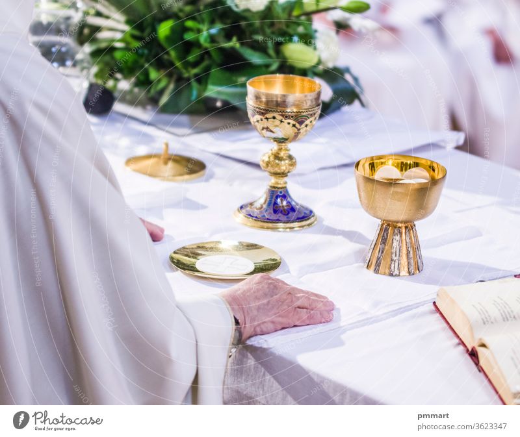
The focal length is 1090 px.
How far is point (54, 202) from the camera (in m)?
1.206
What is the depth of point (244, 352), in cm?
127.3
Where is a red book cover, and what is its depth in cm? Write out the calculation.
Location: (468, 351)
Endpoints: (433, 302), (505, 403)
Size in pixels = √((505 - 433)² + (403 - 302)²) = 124 px
Real size ≈ 13.9 cm
Distance from the camera = focal length · real size / size in pixels = 1090 · 13.9 / 124 = 122.2 cm
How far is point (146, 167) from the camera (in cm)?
181.3
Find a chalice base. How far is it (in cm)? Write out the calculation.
Location: (275, 212)
Endpoints: (236, 210), (315, 214)
Size in pixels = √((315 - 236)² + (214 - 210)²) = 79 px
Real size ≈ 11.8 cm
Distance from the camera = focal length · real size / size in pixels = 1090 · 11.8 / 79 = 162.8 cm
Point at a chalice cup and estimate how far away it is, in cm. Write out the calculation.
Location: (283, 128)
Endpoints: (273, 229), (285, 74)
Size in pixels = √((285 - 273)² + (229 - 74)²) = 155 px
Real size ≈ 22.9 cm
Distance from the camera = focal length · real size / size in pixels = 1090 · 22.9 / 155 = 161.0 cm
